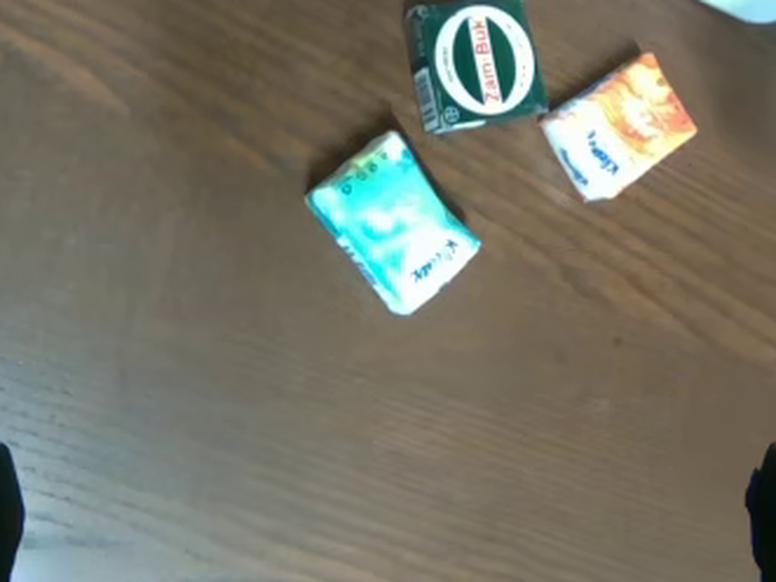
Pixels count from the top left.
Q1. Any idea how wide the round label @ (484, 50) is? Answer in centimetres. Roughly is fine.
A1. 5 cm.

